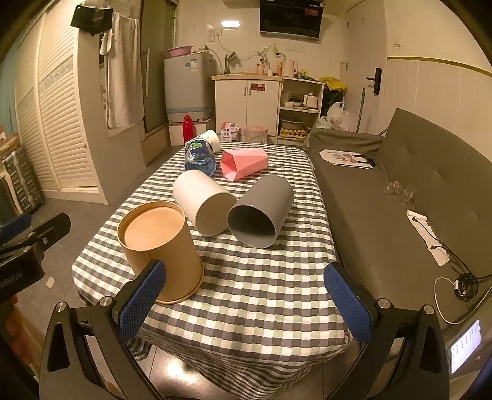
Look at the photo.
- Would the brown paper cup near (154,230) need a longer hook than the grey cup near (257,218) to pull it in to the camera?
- no
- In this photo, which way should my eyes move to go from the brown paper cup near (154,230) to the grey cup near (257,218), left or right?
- right
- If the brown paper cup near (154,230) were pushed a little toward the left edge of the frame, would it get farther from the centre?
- yes
